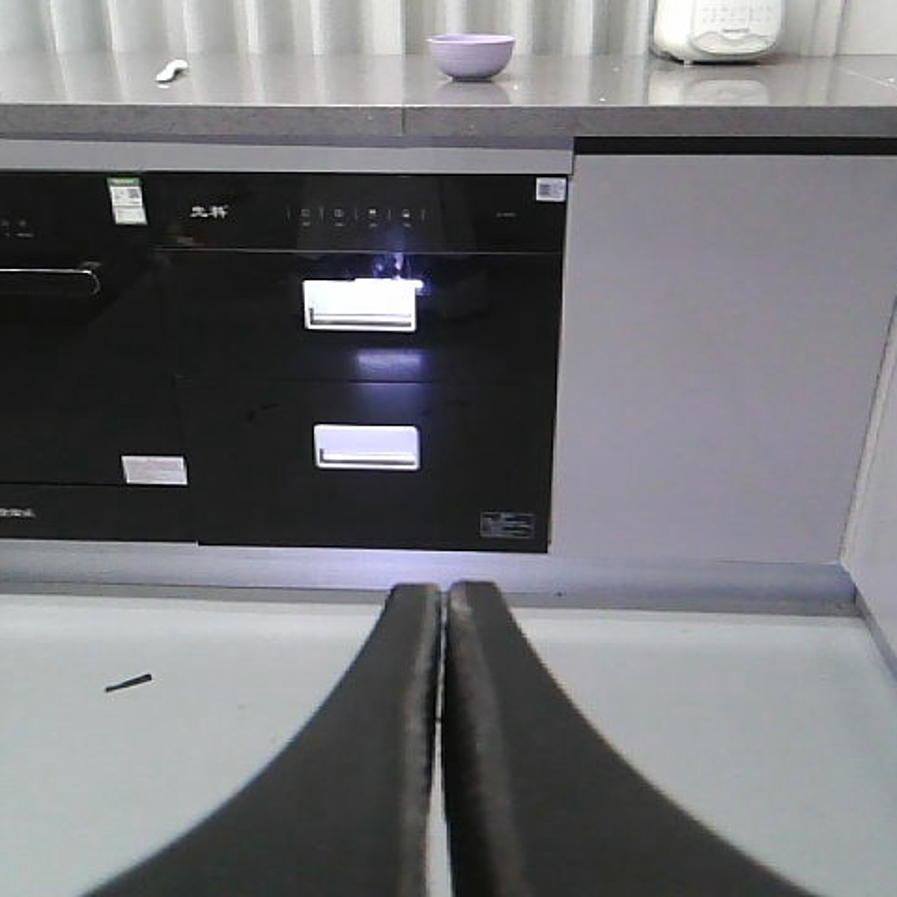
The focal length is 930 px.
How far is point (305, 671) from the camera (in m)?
1.430
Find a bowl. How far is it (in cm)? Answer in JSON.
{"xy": [469, 56], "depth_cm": 135.4}
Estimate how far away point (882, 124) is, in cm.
117.1
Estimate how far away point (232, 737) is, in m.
1.309
